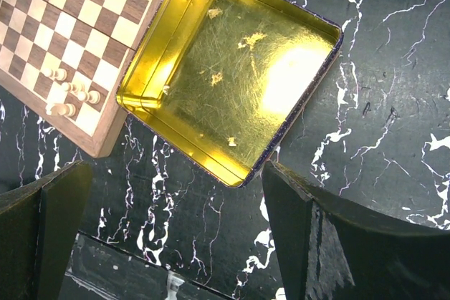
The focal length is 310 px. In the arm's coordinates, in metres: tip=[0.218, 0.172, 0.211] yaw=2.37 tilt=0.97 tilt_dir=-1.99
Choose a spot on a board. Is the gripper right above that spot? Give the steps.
Board: at (70, 17)
Spot straight below the gripper: (264, 150)
Offset right in the image ~ -0.242 m
Offset up in the image ~ 0.170 m
Image right, in the arm's axes = (cos(yaw), sin(yaw)) = (cos(2.37), sin(2.37)) = (-0.717, 0.697)
Image up, in the arm's axes = (-sin(yaw), cos(yaw)) = (-0.697, -0.717)
Move = offset right * image right + offset up * image up = -0.242 * (-0.717, 0.697) + 0.170 * (-0.697, -0.717) = (0.055, -0.291) m
Target = tip + move = (0.218, 0.172) + (0.055, -0.291) = (0.273, -0.119) m
Length of the move = sqrt(0.055**2 + (-0.291)**2) = 0.296 m
Lined up (within 0.02 m)? 0.296 >= 0.02, so no
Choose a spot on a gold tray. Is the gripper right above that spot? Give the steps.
Gold tray: at (237, 53)
Spot straight below the gripper: (264, 150)
Offset right in the image ~ -0.027 m
Offset up in the image ~ 0.104 m
Image right, in the arm's axes = (cos(yaw), sin(yaw)) = (cos(2.37), sin(2.37)) = (-0.717, 0.697)
Image up, in the arm's axes = (-sin(yaw), cos(yaw)) = (-0.697, -0.717)
Move = offset right * image right + offset up * image up = -0.027 * (-0.717, 0.697) + 0.104 * (-0.697, -0.717) = (-0.053, -0.093) m
Target = tip + move = (0.218, 0.172) + (-0.053, -0.093) = (0.165, 0.079) m
Length of the move = sqrt((-0.053)**2 + (-0.093)**2) = 0.107 m
Lined up (within 0.02 m)? 0.107 >= 0.02, so no
